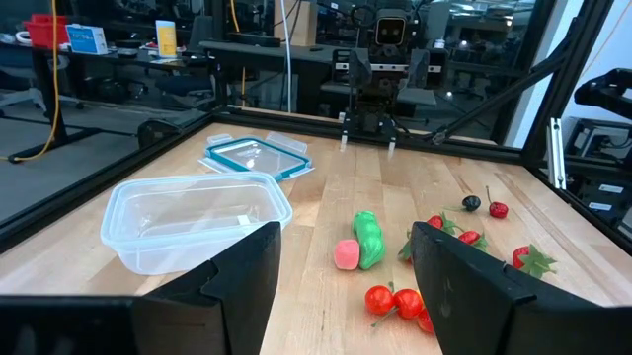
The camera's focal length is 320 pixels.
1. In this wrist-cam shot, is the strawberry at (531, 261) right of the fingers? (Y/N)
Y.
2. left or right of the gripper, the green pea pod at (367, 230)?
Right.
3. In the gripper's frame of reference, is the strawberry at (531, 261) up or down from the jaws' axis, and how much?
Down: 147 millimetres.
4. Find the distance between the green pea pod at (367, 230) and the camera.
361 millimetres.
5. Along the approach axis only, how far from the fingertips to the strawberry at (531, 261)?
201 millimetres.
